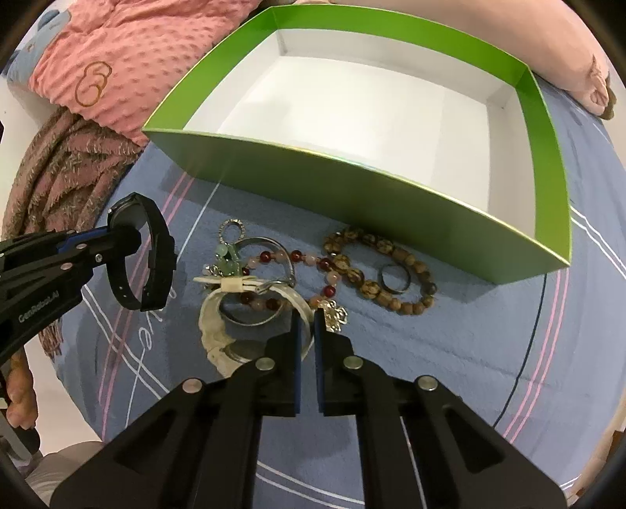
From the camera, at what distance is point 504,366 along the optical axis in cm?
12.0

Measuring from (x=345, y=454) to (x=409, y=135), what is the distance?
24.8 cm

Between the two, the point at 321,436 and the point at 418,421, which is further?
the point at 321,436

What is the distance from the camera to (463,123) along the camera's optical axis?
0.541 ft

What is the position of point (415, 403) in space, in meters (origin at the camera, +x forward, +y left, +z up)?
(0.059, -0.032, -0.045)

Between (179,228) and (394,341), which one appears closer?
(394,341)

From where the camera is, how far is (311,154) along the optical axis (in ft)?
0.312

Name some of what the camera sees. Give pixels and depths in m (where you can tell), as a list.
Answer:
- wooden bead bracelet [375, 269]
- green box [352, 195]: 0.118 m
- silver hoop [270, 282]
- white bangle [213, 313]
- small dark ring [395, 280]

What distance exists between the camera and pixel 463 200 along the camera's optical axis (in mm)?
151

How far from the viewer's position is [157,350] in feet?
0.527

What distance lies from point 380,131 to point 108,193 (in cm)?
30.1

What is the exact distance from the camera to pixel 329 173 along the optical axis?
105 mm

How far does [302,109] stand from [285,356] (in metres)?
0.200

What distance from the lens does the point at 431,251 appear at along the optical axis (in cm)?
14.0

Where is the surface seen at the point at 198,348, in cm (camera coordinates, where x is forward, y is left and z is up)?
(15.7, 8.3, -6.8)

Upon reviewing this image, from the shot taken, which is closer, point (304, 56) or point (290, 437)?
point (290, 437)

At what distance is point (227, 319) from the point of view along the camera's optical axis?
155 mm

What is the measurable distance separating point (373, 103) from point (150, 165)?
0.235m
